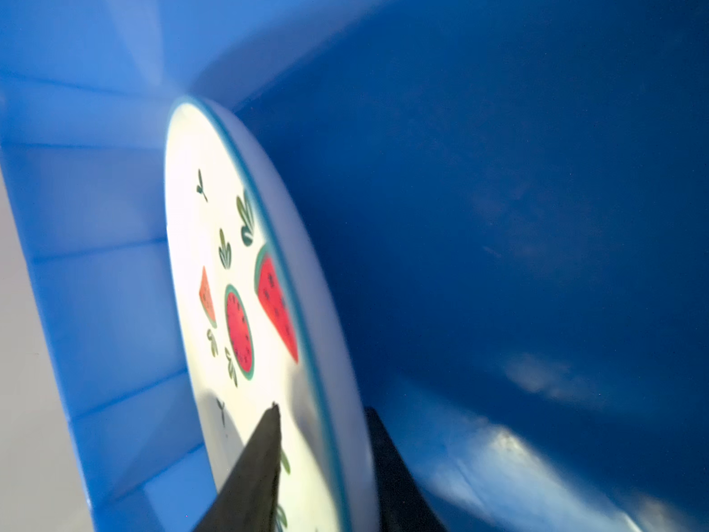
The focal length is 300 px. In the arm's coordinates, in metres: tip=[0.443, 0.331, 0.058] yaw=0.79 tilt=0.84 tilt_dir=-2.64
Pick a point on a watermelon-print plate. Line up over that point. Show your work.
Watermelon-print plate: pixel (258, 316)
Spot straight below the gripper: (316, 425)
Gap right in the picture ≈ -0.031 m
Gap up in the picture ≈ 0.023 m
Picture right, in the arm's axes = (cos(yaw), sin(yaw)) = (cos(0.79), sin(0.79)) = (0.704, 0.710)
Picture up, in the arm's axes = (-sin(yaw), cos(yaw)) = (-0.710, 0.704)
Move = gap right × picture right + gap up × picture up = -0.031 × (0.704, 0.710) + 0.023 × (-0.710, 0.704) = (-0.038, -0.006) m
Goal = tip + move = (0.443, 0.331) + (-0.038, -0.006) = (0.405, 0.325) m
Length of the move = √((-0.038)² + (-0.006)²) = 0.038 m
Lined up to begin with (within 0.02 m)? 0.038 ≥ 0.02, so no
